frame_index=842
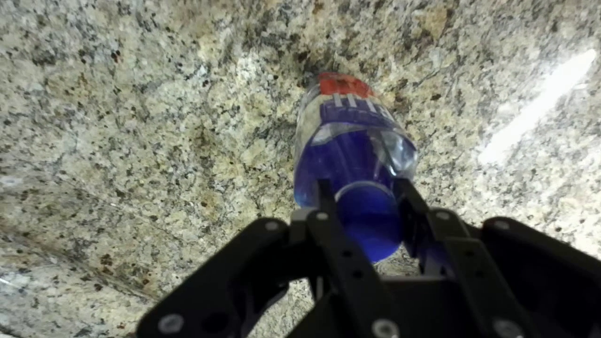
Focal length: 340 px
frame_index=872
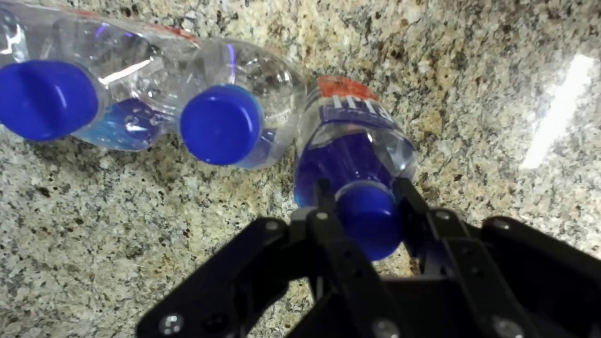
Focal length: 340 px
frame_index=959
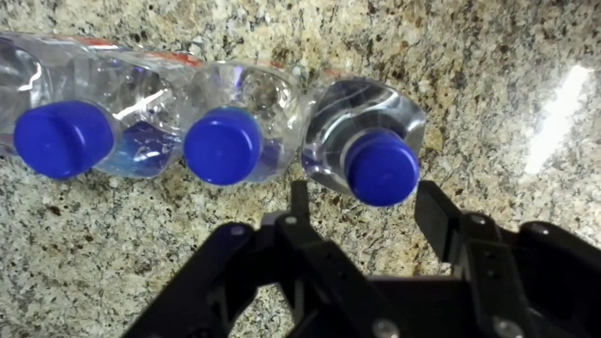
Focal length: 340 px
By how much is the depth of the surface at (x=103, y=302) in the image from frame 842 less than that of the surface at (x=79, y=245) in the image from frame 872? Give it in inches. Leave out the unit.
3.5
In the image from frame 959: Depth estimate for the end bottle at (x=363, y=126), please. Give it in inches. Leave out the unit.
6.5
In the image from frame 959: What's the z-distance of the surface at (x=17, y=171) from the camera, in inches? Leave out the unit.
13.0
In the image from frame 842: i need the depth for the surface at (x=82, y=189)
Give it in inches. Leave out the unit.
13.7
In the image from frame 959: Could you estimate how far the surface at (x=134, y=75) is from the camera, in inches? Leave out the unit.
7.0
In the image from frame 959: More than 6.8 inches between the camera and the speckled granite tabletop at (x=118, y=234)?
Yep.
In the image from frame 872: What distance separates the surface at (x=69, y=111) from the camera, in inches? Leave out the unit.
5.2
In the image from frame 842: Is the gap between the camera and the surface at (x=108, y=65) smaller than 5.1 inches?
Nope.
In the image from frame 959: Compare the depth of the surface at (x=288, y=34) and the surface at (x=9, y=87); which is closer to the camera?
surface at (x=9, y=87)
